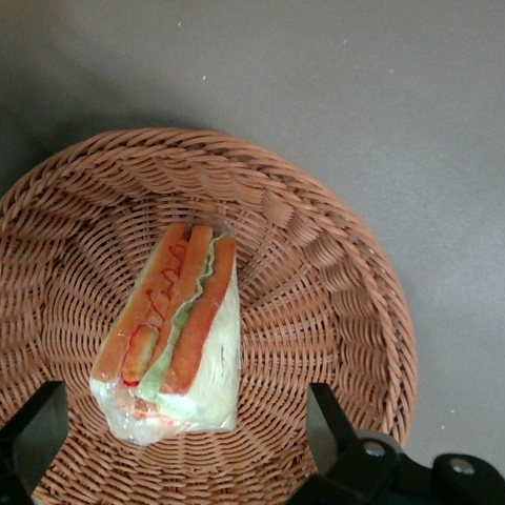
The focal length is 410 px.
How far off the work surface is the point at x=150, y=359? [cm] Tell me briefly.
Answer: Its height is 12.2 cm.
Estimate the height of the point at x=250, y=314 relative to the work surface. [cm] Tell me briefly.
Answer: Its height is 2.1 cm.
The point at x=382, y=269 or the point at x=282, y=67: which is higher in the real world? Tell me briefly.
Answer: The point at x=382, y=269 is higher.
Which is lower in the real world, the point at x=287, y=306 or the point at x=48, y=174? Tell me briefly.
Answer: The point at x=287, y=306 is lower.
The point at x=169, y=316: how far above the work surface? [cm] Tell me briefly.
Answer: It's 10.3 cm up.
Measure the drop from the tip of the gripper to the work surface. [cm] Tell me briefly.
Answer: I'd estimate 13.2 cm.
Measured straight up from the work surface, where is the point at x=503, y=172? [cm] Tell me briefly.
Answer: Its height is 0.0 cm.
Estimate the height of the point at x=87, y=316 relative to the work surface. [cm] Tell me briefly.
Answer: Its height is 1.6 cm.
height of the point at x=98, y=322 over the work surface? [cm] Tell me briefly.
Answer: Its height is 1.5 cm.
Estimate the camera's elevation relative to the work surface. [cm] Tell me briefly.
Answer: The camera is at 27.7 cm.
